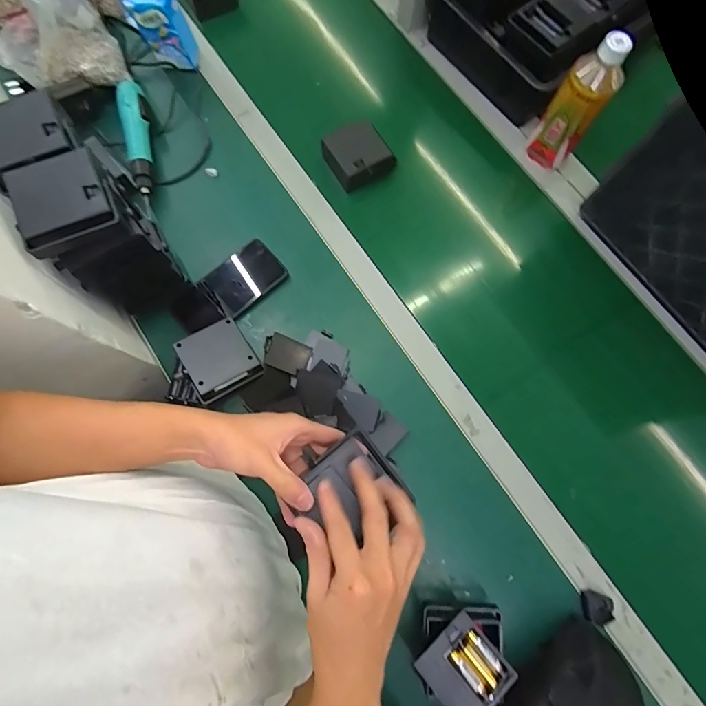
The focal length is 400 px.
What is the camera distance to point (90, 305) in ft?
1.601

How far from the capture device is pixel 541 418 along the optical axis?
1.174 m

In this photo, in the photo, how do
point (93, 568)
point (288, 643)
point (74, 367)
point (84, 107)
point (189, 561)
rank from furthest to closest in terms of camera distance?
1. point (84, 107)
2. point (74, 367)
3. point (288, 643)
4. point (189, 561)
5. point (93, 568)

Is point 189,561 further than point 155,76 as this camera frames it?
No

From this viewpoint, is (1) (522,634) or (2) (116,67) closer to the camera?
(1) (522,634)

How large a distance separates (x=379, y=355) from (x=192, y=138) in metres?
0.471

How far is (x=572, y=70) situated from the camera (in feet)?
1.775

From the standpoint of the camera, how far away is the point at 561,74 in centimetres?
59.0

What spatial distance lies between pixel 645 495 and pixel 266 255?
1274 millimetres

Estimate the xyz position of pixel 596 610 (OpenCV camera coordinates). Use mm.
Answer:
(303, 320, 502)

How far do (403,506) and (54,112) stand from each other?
0.531 metres

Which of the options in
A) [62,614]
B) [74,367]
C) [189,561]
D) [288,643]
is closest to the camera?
[62,614]

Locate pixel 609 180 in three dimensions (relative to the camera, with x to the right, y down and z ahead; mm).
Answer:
(350, -236, 552)

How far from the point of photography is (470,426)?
0.552 metres

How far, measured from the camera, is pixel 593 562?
1.707ft

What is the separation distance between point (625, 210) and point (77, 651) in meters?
0.717

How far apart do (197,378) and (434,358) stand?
331 mm

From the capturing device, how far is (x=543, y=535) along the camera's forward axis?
1.711 ft

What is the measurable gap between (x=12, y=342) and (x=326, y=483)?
1.095ft

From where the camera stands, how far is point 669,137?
455 mm

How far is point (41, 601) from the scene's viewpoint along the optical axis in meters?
0.204

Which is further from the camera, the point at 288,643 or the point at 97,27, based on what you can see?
the point at 97,27

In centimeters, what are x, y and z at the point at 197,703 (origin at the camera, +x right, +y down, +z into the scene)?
(-9.7, 21.9, 25.2)
